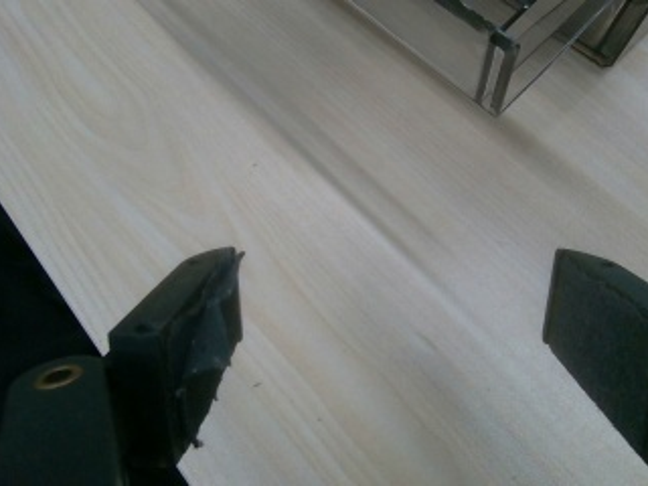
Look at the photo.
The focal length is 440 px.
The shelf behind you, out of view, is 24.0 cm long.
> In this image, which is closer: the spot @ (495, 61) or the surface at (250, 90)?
It looks like the spot @ (495, 61) is nearer.
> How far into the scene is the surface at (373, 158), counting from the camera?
The surface at (373, 158) sits about 18.5 cm away.
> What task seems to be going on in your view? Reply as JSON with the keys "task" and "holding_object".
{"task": "unclear; the open gripper is over a mostly bare surface", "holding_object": false}
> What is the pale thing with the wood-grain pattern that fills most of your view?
It is a light wood-grain surface, probably a tabletop.
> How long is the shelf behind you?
The shelf behind me is 24.0 cm long.
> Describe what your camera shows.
Two dark gripper fingers are spread apart over a pale wood-grain surface, with a clear, dark-edged object partly in view at the top right.
